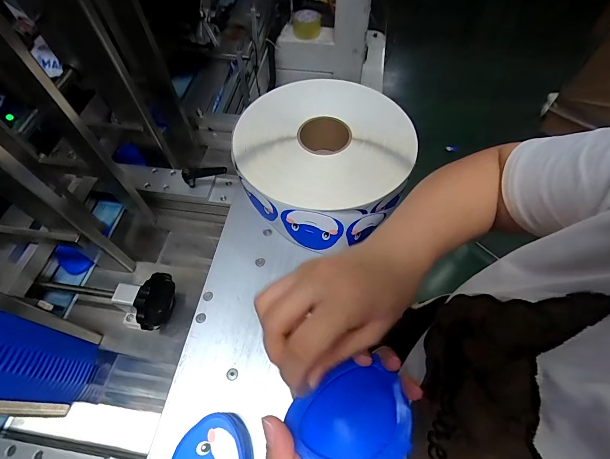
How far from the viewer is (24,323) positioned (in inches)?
12.96

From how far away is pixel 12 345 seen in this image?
319mm

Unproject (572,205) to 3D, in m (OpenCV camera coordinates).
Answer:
(0.205, -0.018, 0.241)

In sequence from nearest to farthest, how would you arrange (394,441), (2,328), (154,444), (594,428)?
1. (594,428)
2. (394,441)
3. (2,328)
4. (154,444)

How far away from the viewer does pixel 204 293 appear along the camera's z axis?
0.430 meters

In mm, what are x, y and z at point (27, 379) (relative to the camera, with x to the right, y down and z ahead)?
(-300, 163, 343)

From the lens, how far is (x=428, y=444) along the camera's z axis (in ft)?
0.691

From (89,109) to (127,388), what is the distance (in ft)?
1.605

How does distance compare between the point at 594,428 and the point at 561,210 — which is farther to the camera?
the point at 561,210

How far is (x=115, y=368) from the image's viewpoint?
42.3 centimetres

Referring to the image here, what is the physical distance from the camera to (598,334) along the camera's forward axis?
17.5 cm

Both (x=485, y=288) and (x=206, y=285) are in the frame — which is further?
(x=206, y=285)

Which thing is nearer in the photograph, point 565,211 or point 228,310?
point 565,211

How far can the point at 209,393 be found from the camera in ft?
1.210

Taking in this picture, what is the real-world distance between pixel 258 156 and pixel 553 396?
397mm

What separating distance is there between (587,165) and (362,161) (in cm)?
25.1

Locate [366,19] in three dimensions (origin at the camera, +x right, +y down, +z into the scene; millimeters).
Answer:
(177, -603, 926)

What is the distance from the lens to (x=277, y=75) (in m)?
1.080

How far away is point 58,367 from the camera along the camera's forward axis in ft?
1.236

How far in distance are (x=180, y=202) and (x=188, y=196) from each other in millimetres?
29

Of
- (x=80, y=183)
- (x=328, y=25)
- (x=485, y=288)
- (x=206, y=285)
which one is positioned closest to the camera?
(x=485, y=288)

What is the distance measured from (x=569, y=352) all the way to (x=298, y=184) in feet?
1.107

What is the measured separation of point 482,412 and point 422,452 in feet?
0.173
